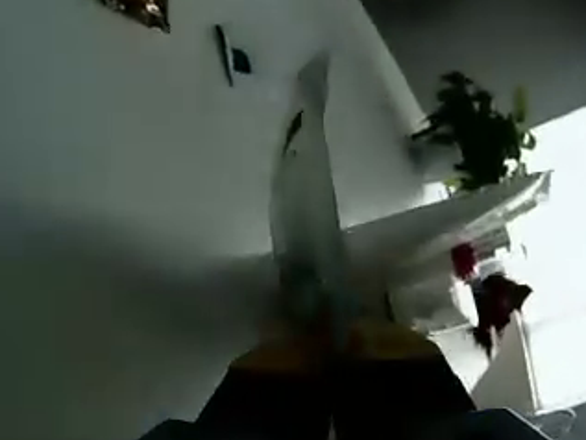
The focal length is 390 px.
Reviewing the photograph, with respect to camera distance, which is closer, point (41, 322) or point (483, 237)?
point (41, 322)

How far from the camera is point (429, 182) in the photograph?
0.999 m

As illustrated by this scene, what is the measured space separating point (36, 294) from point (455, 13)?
320.7 centimetres

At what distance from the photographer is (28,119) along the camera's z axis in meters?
0.139

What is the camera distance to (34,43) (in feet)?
0.471

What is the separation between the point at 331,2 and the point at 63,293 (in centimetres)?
77.6

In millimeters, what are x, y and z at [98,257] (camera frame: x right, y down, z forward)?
(-86, 20, 159)

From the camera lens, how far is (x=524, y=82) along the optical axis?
2.211 m

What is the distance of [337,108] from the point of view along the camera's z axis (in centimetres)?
52.7

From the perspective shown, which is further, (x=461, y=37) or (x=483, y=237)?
(x=461, y=37)

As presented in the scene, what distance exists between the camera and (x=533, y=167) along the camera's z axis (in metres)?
2.127

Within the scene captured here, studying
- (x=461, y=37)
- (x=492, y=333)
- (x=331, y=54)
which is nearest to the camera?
(x=331, y=54)

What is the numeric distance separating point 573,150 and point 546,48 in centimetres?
79.4

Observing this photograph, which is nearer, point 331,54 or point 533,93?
point 331,54

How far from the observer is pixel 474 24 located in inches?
96.93

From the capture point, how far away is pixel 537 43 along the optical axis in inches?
85.89

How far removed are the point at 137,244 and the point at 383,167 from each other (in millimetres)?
538

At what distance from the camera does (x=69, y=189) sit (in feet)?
0.505

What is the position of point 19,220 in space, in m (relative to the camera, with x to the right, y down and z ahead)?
(-0.109, 0.006, 0.128)

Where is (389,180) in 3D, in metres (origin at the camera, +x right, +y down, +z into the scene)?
(0.165, -0.066, 0.657)

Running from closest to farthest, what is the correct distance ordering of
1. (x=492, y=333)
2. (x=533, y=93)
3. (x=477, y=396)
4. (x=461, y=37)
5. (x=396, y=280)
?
(x=396, y=280) → (x=492, y=333) → (x=477, y=396) → (x=533, y=93) → (x=461, y=37)

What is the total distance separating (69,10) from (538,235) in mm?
2464

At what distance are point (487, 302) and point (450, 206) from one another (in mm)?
1030
